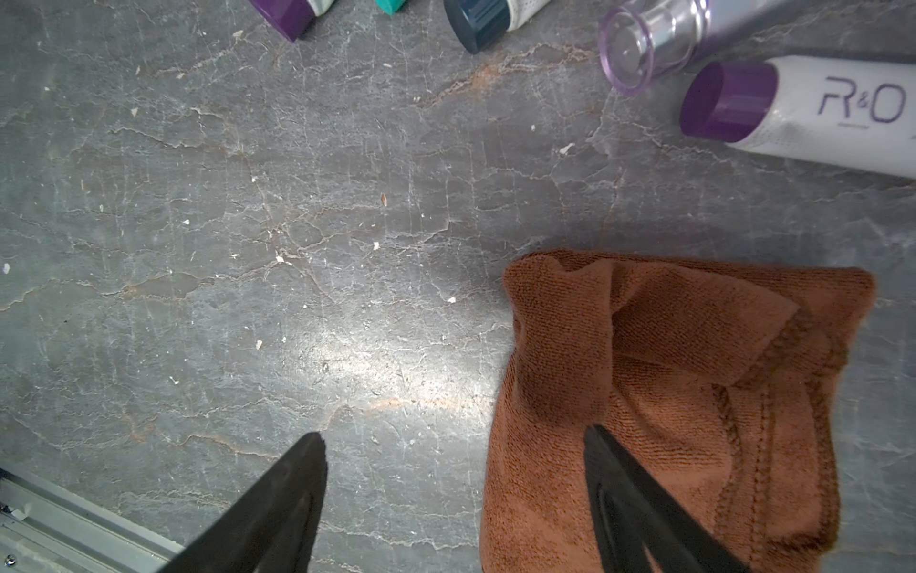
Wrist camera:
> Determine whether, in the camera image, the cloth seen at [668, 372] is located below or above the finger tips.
above
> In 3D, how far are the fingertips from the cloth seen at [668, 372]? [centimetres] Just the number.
10.3
